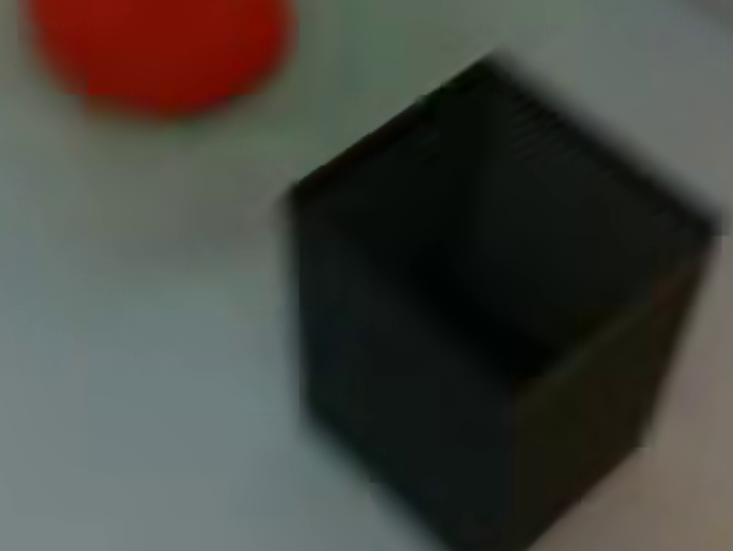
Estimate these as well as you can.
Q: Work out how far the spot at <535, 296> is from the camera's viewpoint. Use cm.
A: around 36.8 cm
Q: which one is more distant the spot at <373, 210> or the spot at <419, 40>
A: the spot at <419, 40>
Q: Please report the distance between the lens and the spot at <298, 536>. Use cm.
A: around 36.6 cm
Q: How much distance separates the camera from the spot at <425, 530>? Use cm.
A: around 36.2 cm
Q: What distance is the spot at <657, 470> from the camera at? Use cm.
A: around 38.1 cm
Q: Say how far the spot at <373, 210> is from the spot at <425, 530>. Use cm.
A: around 9.2 cm
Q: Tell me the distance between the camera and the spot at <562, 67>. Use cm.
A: around 47.2 cm
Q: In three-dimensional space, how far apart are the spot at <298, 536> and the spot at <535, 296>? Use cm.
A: around 9.2 cm
